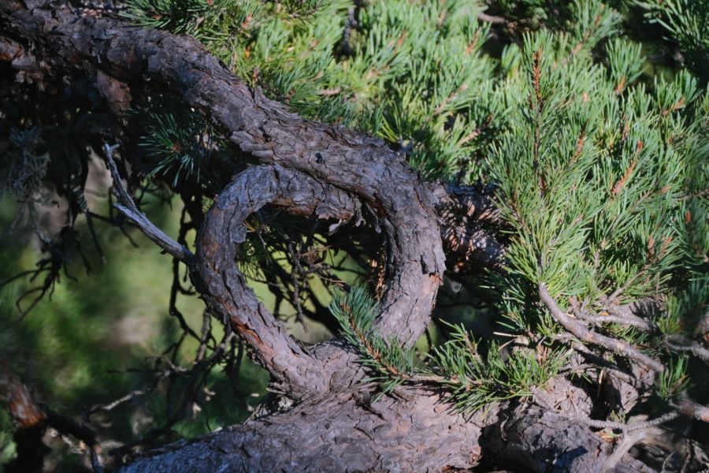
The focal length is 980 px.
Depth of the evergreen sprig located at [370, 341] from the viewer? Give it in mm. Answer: The depth is 1133 mm.
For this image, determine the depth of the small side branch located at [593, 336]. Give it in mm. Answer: Approximately 1084 mm.
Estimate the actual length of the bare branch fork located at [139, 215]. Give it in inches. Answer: 6.5 in.
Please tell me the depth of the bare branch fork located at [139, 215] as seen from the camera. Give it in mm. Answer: It's roughly 1120 mm from the lens.
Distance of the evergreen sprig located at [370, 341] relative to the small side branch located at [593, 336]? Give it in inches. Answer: Around 9.9 in.
